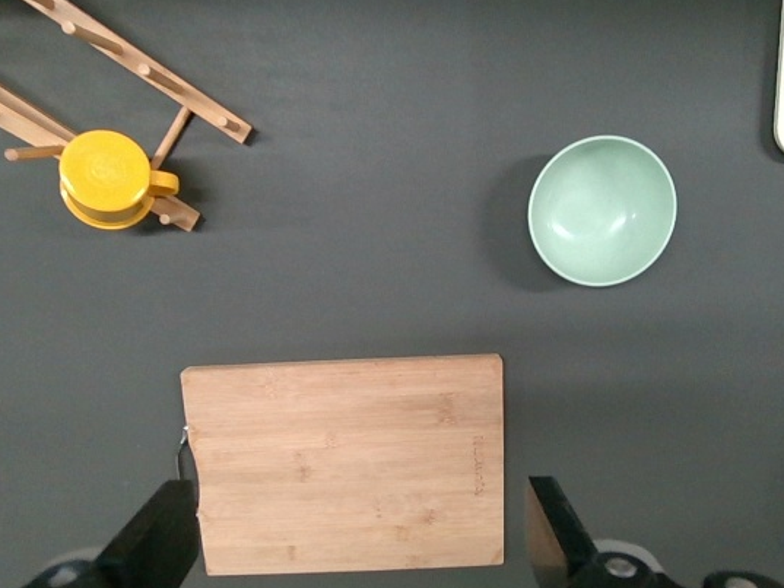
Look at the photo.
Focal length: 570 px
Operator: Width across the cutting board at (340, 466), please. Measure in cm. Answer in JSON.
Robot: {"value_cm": 32.6}
